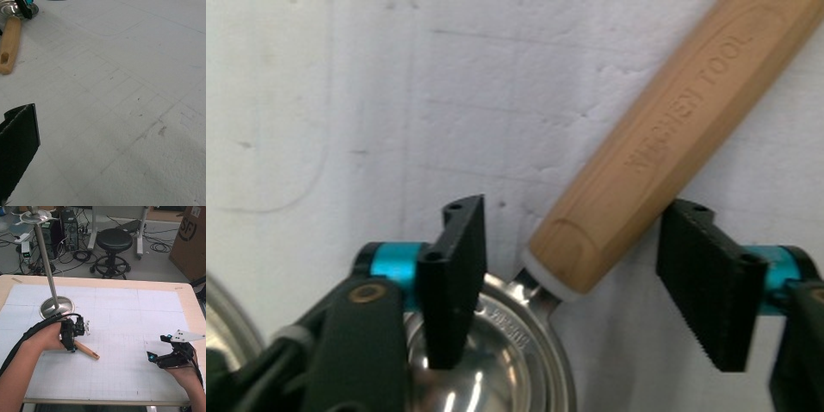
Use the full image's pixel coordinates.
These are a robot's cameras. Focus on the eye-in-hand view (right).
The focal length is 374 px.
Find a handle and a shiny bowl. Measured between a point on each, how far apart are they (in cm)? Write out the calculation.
Handle: at (680, 129), depth ≈ 8.8 cm
Shiny bowl: at (517, 361), depth ≈ 9.9 cm
Difference across the image ≈ 7.1 cm
Depth difference = 9.9 − 8.8 = 1.1 cm
Total distance = √(difference across the image² + depth difference²) = √(7.1² + 1.1²) = 7.2 cm
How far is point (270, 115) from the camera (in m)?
0.12
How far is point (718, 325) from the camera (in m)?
0.07
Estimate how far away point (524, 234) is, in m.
0.12
